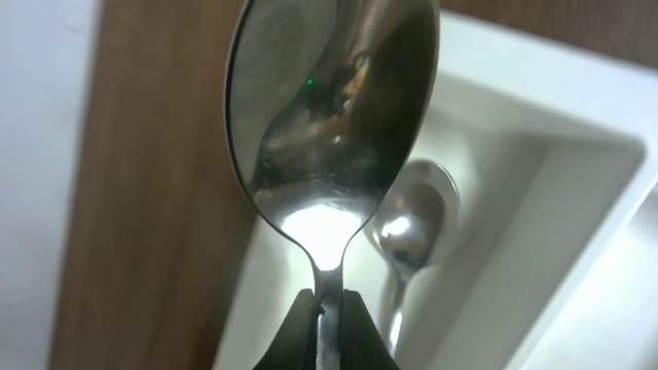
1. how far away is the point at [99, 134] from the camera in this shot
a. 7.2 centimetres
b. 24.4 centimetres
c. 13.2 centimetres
b
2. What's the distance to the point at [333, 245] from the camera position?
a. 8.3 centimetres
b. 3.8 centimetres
a
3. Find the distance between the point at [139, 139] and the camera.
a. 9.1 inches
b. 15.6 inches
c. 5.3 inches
a
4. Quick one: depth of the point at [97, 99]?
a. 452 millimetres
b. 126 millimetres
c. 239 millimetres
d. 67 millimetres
c
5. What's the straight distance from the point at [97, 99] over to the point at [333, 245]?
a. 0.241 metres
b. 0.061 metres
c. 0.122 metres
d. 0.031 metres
a
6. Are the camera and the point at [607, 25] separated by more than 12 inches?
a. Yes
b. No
b
